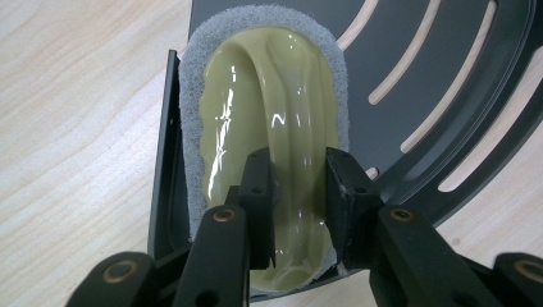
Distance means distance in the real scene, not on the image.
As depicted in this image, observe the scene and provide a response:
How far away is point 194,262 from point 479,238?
0.755 ft

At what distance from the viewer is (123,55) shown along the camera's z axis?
158 millimetres

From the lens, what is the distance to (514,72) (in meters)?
0.19

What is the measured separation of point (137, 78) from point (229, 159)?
0.320 feet

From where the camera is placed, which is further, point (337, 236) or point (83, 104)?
point (83, 104)

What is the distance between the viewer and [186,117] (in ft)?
0.35

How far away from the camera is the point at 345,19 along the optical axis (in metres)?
0.17

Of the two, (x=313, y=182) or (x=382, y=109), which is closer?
(x=313, y=182)

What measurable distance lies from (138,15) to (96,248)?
0.462 ft

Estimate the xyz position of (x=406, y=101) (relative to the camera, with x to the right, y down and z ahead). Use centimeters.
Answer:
(9.0, -3.5, 18.5)

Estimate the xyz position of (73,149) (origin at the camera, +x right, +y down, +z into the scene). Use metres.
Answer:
(-0.115, -0.003, 0.161)

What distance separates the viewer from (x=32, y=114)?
0.15 m

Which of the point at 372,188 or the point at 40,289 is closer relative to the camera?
the point at 372,188

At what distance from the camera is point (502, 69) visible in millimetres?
189

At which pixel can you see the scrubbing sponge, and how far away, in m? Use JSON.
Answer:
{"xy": [269, 120], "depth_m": 0.091}

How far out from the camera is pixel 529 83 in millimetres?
181

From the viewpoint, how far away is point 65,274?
0.17m

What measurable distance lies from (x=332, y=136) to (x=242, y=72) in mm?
41
